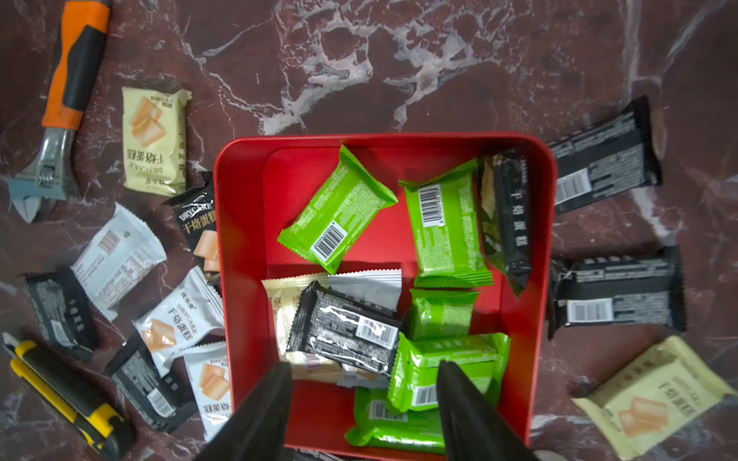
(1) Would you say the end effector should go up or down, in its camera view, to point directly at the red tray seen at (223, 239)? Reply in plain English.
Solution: In this camera frame, the fingers aim at the red tray seen at (223, 239) once they move up.
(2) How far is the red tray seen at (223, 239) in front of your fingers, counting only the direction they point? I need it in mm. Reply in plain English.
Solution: The approach-axis offset between the TCP and the red tray seen at (223, 239) is 75 mm.
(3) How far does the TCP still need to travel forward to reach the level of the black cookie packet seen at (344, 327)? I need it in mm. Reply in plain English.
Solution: For the fingertips to be even with the black cookie packet seen at (344, 327), the arm must advance 73 mm.
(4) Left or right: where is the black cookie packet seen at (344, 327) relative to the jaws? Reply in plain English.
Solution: Relative to my fingers, the black cookie packet seen at (344, 327) is on my left.
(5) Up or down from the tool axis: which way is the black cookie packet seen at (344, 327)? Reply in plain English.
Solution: In the gripper's own frame, pointing straight at the black cookie packet seen at (344, 327) requires the gripper to move down.
